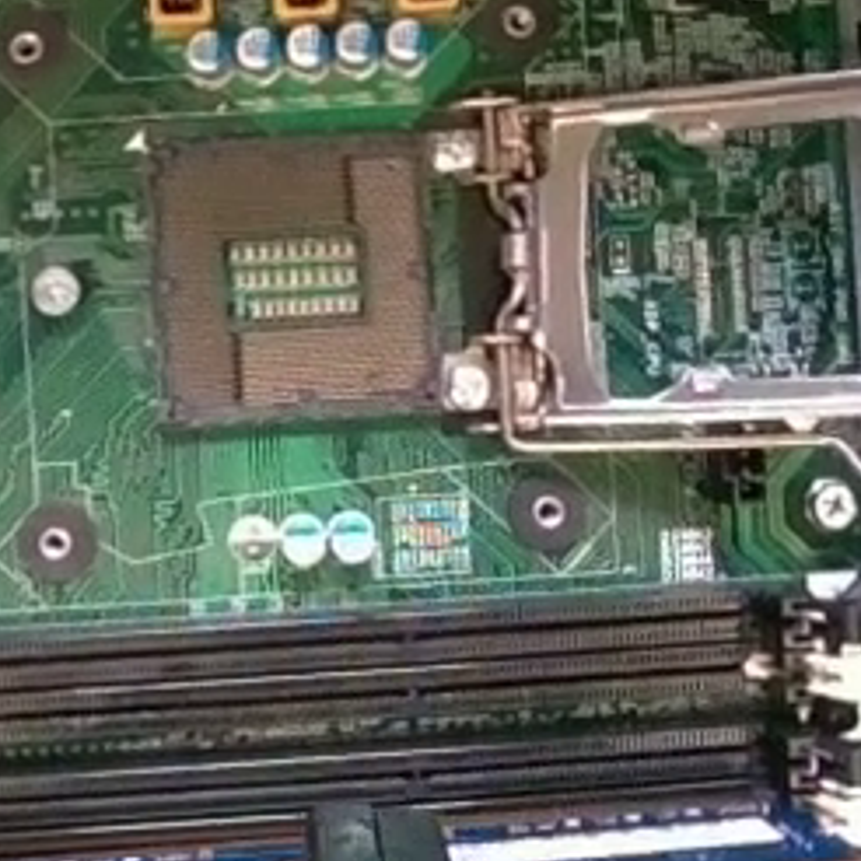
compared to the ram, the green motherboard at (33, 449) is more to the left in this shot.
To place the green motherboard at (33, 449) at the open processor socket, the robot would have to move it horizontally to the right in the image.
Considering only the image's vertical axis, the way the green motherboard at (33, 449) lies from the open processor socket is down.
In this shot, the vertical image direction of the ram with respect to the open processor socket is down.
